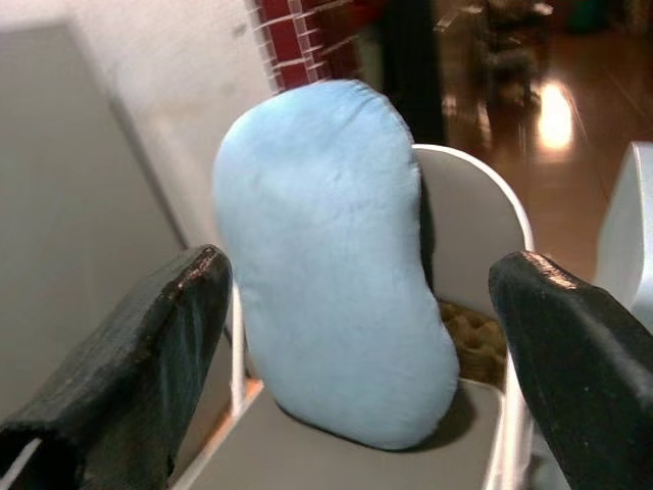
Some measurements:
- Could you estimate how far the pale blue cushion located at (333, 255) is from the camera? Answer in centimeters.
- It's about 47.9 cm away.
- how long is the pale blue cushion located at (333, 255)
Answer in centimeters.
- Somewhere around 45.5 cm.
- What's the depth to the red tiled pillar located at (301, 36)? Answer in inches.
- Maybe 20.3 in.
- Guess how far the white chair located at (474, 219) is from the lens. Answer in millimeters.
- The white chair located at (474, 219) sits about 473 mm away.
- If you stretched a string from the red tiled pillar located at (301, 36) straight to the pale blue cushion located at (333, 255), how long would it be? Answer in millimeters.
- Straight line: 281 mm.
